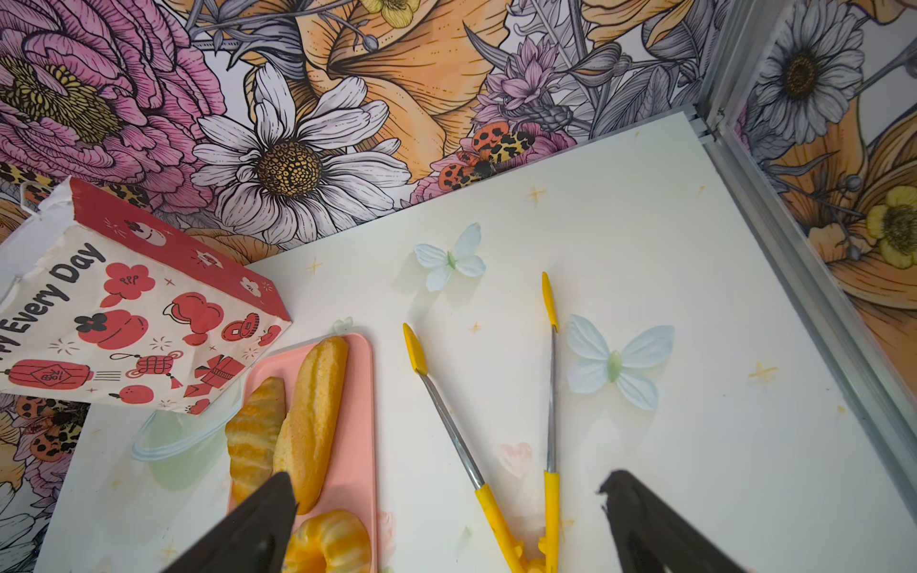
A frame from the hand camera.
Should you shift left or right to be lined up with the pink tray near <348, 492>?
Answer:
Left
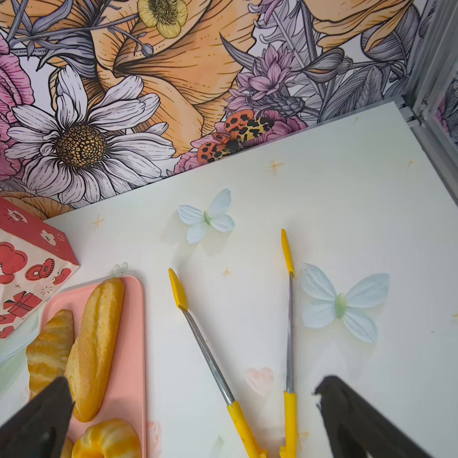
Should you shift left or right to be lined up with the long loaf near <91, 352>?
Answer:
Left
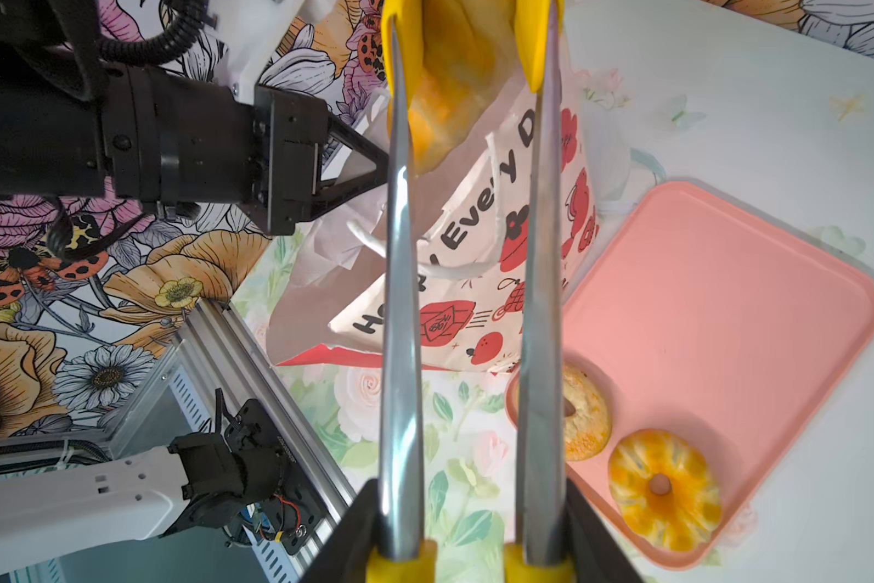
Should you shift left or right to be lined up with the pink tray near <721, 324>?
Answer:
Right
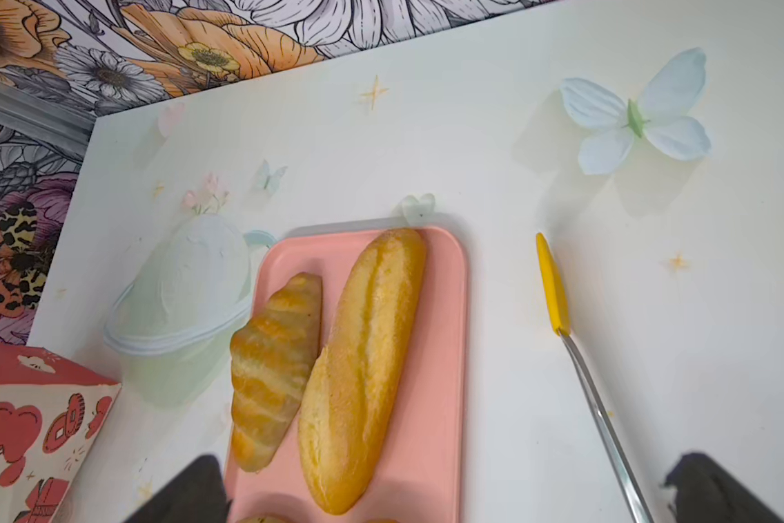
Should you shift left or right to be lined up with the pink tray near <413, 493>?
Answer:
Left
